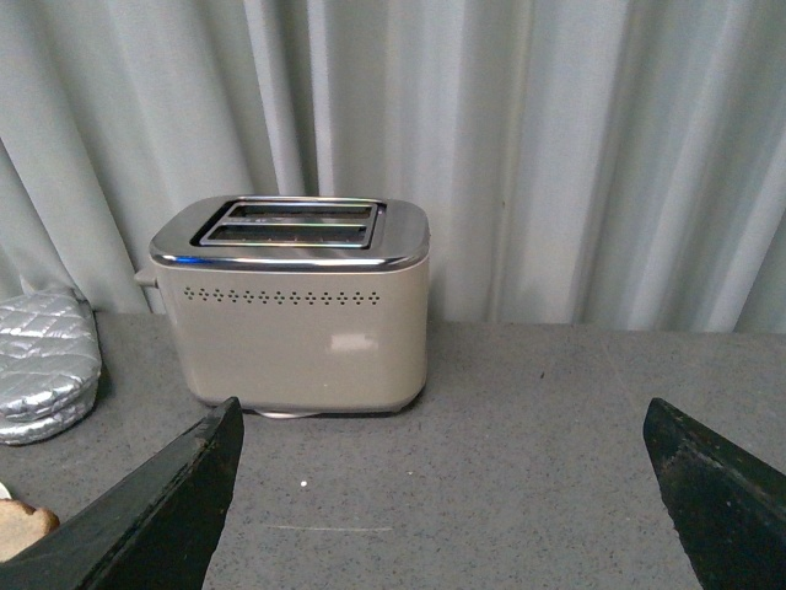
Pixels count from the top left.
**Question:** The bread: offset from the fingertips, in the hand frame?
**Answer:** 295 millimeters to the left, 267 millimeters down, 162 millimeters forward

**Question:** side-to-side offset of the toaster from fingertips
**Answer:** 91 millimeters to the left

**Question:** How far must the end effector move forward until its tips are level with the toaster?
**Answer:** 285 millimeters

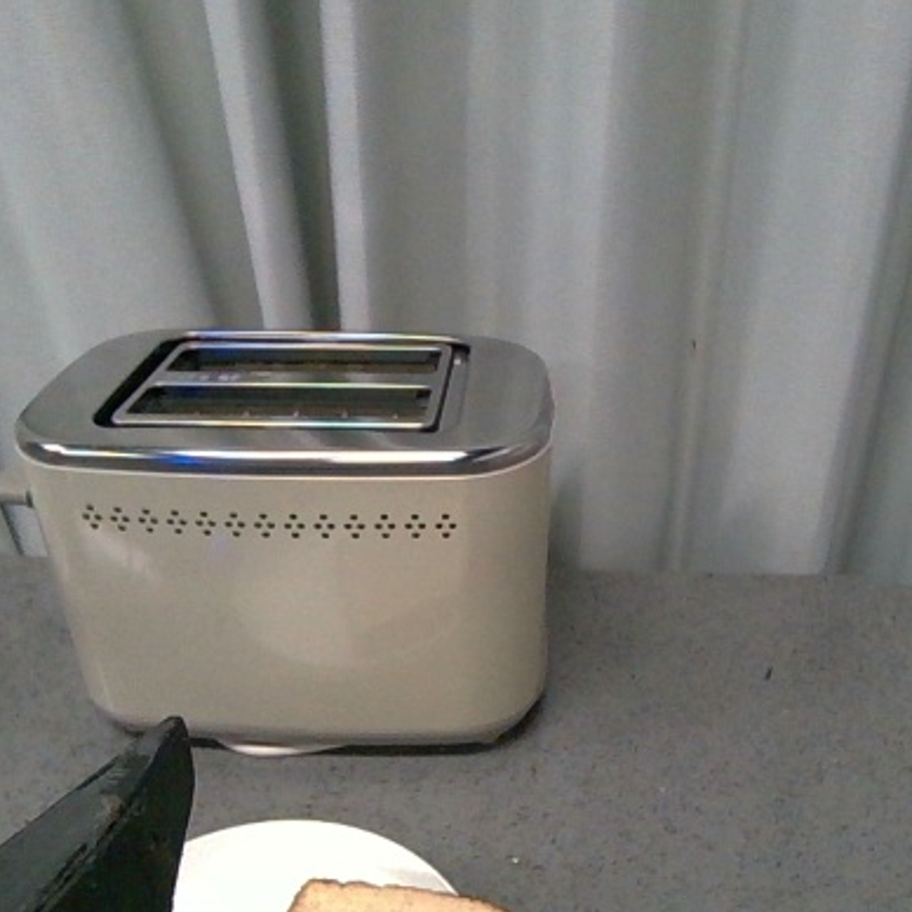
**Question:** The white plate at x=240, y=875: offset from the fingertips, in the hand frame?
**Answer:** 118 millimeters to the left, 279 millimeters down, 214 millimeters forward

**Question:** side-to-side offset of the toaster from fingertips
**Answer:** 91 millimeters to the left

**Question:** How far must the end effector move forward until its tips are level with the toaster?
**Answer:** 286 millimeters

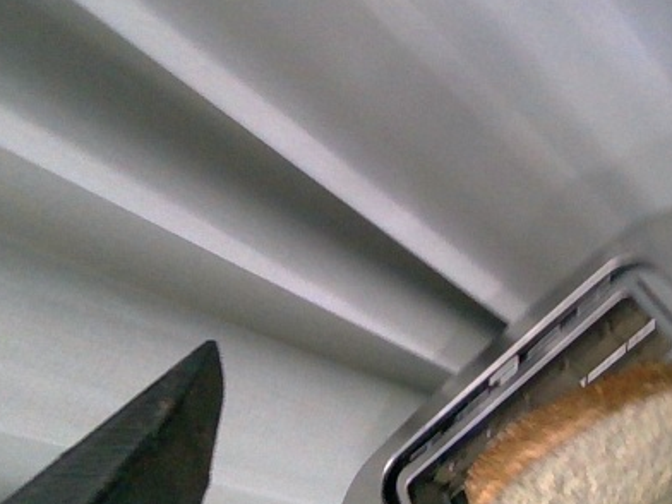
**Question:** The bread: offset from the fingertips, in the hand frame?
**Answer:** 56 millimeters to the right, 140 millimeters down, 91 millimeters forward

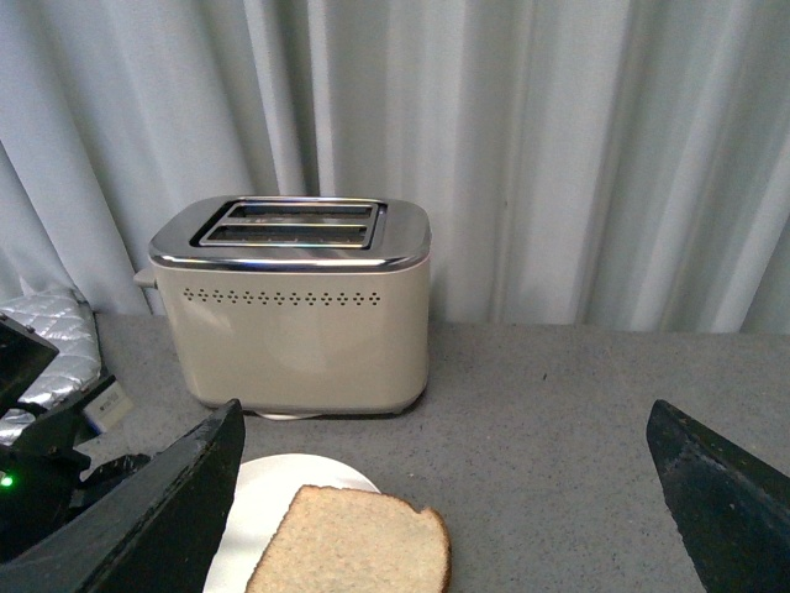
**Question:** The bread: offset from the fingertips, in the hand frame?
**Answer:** 47 millimeters to the left, 261 millimeters down, 147 millimeters forward

